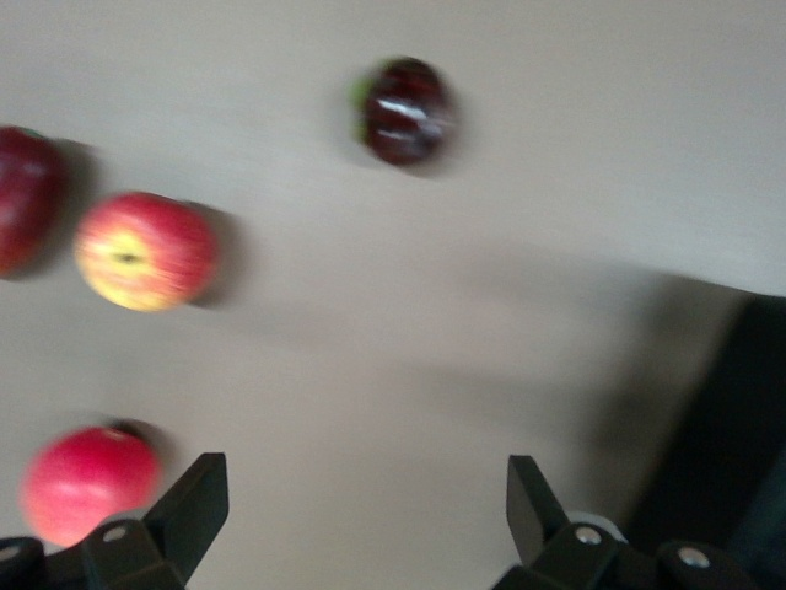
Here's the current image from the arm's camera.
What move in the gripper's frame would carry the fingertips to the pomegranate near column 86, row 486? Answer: left 19.1 cm; down 7.0 cm; forward 13.5 cm
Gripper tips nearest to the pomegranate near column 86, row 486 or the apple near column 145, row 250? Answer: the apple
